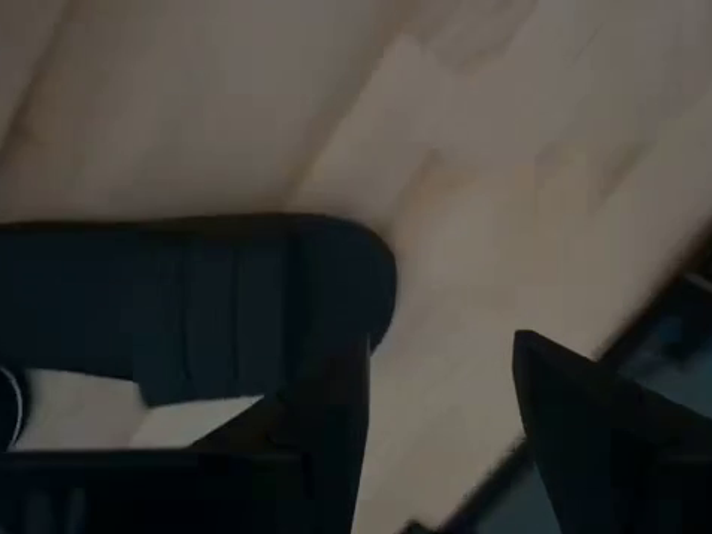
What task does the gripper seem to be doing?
It may be reaching for the dark, round-ended object, but the task isn't clear from this photo.

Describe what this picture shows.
A dim, blurry view past two dark gripper fingers shows a long, dark object with a rounded end on a light wood-grain surface.

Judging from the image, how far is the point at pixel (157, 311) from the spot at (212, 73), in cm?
11.7

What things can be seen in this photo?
A dark object with a rounded end, dark gripper fingers, a pale wood-grain surface

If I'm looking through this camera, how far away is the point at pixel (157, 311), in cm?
22.7

